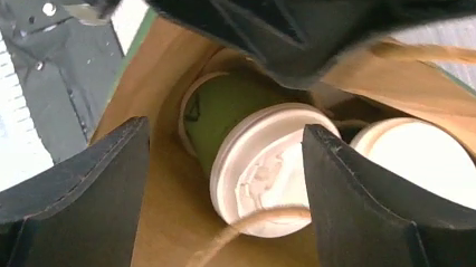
The left/right displacement of the separate white lid seen at column 410, row 148 relative to the tool tip is 11.2 centimetres right.
The separate white lid seen at column 410, row 148 sits 26.7 centimetres from the camera.
